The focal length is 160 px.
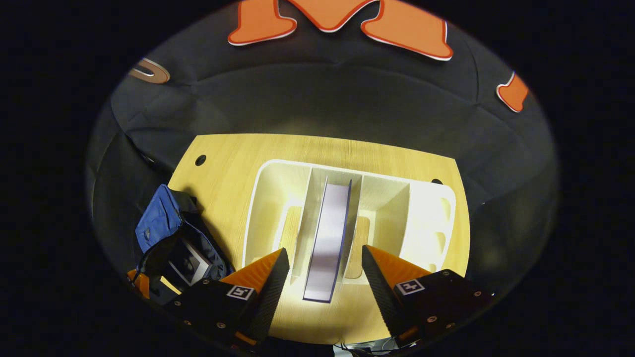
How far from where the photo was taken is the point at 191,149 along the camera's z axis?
1.702 feet

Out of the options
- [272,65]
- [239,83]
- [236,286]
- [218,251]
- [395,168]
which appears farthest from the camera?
[395,168]

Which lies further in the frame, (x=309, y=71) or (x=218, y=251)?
(x=218, y=251)

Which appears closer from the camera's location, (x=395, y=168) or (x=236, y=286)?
(x=236, y=286)

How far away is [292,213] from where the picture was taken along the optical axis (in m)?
0.38

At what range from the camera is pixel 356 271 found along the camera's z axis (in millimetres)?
312

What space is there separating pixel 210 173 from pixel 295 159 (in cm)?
30.5

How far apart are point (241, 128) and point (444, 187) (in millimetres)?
596

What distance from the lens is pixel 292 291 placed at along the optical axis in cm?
29.4

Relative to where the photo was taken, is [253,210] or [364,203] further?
[364,203]

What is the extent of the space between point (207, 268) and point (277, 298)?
33.9 cm

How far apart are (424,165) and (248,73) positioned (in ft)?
1.90

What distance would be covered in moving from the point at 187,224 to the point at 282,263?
360mm

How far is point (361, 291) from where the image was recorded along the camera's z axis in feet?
0.94

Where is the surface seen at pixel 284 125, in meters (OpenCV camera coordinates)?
(-0.102, -0.198, 0.452)

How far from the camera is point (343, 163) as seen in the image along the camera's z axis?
18.19 inches

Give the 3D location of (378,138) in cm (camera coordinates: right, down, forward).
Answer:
(18.8, -15.7, 45.1)

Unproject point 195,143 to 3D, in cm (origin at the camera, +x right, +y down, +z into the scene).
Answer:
(-54.3, -19.7, 53.3)

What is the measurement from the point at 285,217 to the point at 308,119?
0.30 m

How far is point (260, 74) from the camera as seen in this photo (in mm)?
235

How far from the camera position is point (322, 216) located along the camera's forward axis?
15.2cm

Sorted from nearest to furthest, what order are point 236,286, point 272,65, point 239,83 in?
point 236,286 → point 272,65 → point 239,83

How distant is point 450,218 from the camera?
197 mm
